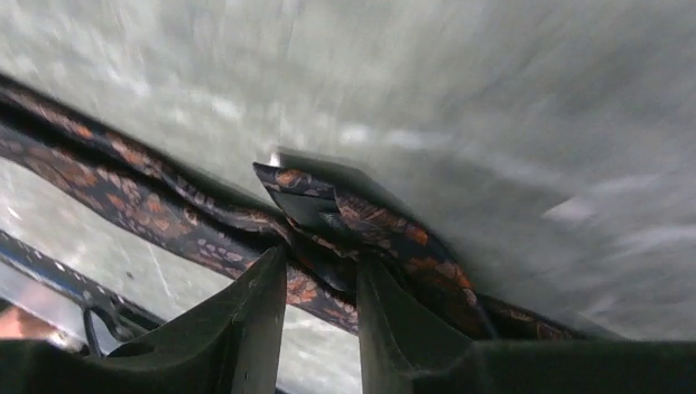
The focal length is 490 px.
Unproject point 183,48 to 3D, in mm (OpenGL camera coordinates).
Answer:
(-38, 34, -110)

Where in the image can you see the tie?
(135, 199)

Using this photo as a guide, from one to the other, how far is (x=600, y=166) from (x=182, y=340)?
7.8 cm

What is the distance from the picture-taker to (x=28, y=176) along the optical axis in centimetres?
23.4

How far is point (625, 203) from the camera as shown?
0.302ft

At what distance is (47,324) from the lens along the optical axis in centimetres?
87.8

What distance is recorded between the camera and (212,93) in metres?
0.119

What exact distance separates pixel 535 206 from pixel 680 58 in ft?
0.137

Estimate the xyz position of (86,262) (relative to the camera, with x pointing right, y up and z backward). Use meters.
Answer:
(-0.179, -0.045, -0.327)

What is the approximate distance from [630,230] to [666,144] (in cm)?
2.4

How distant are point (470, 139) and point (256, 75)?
4.8cm

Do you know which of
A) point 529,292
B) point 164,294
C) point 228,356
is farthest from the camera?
point 164,294

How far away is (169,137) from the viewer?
145 mm

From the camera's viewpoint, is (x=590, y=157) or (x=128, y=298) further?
(x=128, y=298)

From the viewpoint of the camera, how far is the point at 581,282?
0.117m

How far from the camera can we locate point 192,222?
165 mm

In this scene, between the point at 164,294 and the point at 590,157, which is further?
the point at 164,294

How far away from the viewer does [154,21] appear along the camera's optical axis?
10.8 centimetres
